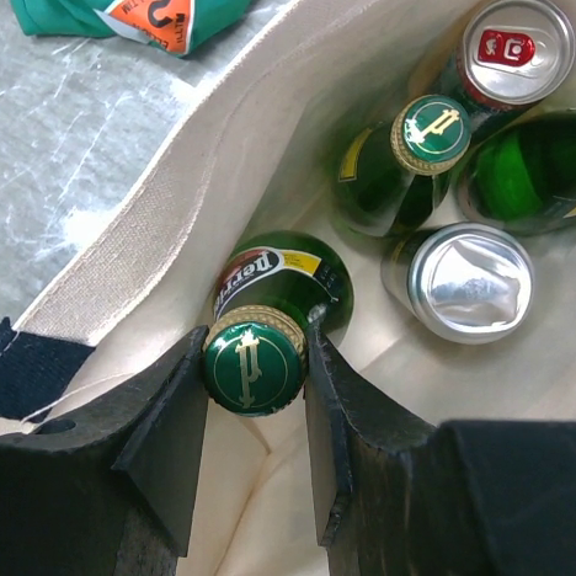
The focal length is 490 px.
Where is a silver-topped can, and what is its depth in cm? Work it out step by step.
Position in the image: (463, 275)
Endpoints: (423, 321), (505, 234)
Size in the image = √((505 - 423)² + (321 - 234)²) = 120 px
True size ≈ 5.3 cm
Depth = focal length × true size / size in the image = 490 × 5.3 / 120 = 21.6 cm
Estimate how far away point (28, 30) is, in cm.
36.4
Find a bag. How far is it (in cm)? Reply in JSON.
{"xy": [244, 169], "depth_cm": 15.0}
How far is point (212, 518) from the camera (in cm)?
24.8
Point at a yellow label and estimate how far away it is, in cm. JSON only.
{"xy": [347, 172], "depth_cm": 25.8}
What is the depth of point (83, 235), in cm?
38.3
